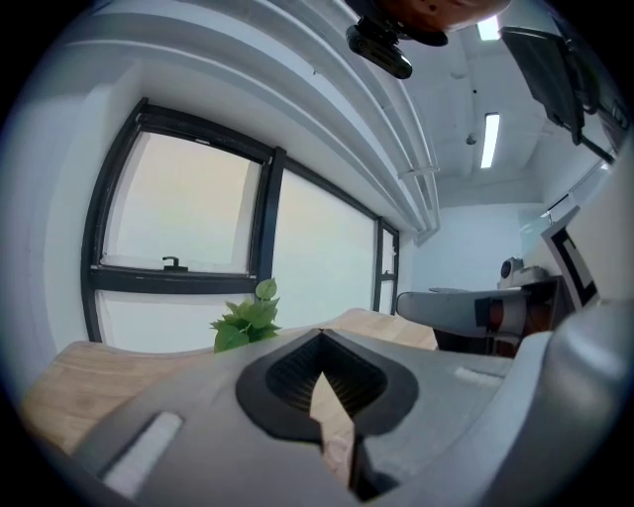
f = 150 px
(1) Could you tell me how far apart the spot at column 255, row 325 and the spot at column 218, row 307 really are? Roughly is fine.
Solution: A string stretched from the spot at column 255, row 325 to the spot at column 218, row 307 would measure 0.58 m.
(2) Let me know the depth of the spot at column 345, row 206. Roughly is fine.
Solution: The spot at column 345, row 206 lies at roughly 1.49 m from the camera.
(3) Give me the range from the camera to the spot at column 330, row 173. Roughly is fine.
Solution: The depth of the spot at column 330, row 173 is 1.13 m.
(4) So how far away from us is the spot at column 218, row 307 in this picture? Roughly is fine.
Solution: The z-distance from the camera to the spot at column 218, row 307 is 0.68 m.
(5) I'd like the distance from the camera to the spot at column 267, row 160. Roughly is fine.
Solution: The range from the camera to the spot at column 267, row 160 is 0.82 m.
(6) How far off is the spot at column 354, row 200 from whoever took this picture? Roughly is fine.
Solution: Along the camera's viewing axis, the spot at column 354, row 200 is 1.54 m out.
